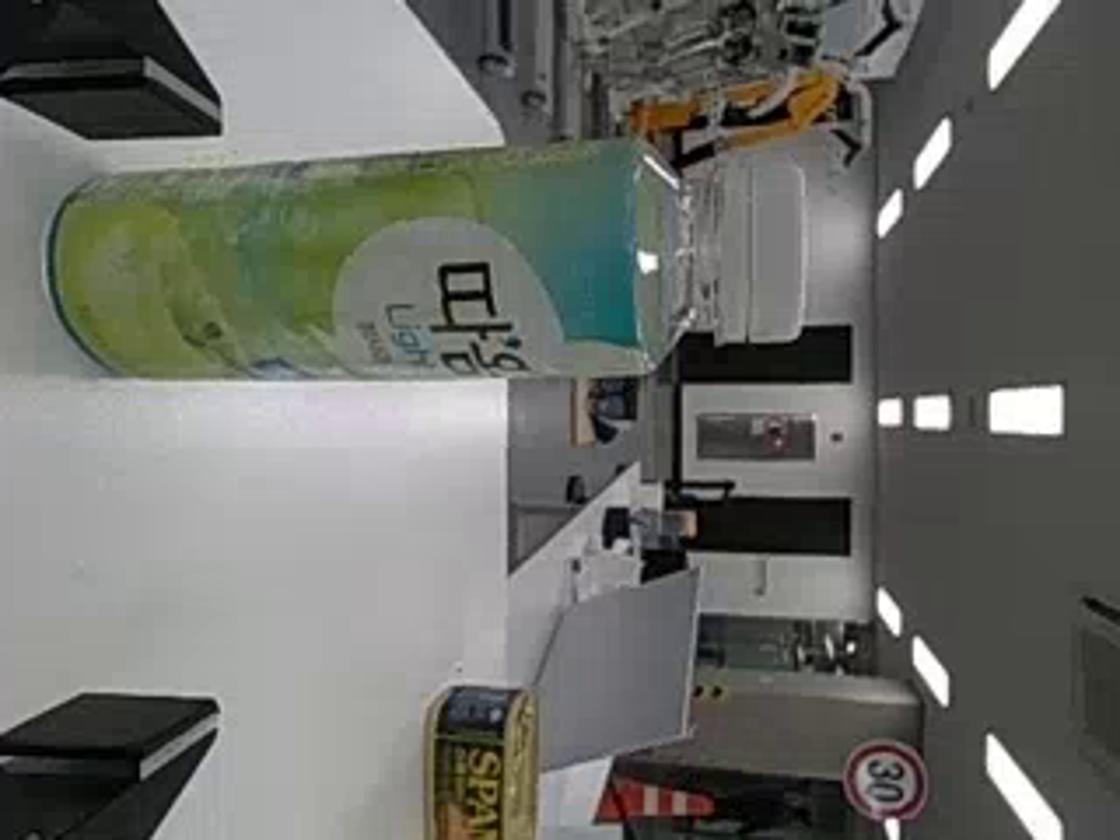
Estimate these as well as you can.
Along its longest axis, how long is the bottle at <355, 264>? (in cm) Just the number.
16.6

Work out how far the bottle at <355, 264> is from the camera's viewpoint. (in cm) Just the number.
17.8

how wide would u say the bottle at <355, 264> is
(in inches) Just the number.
2.1

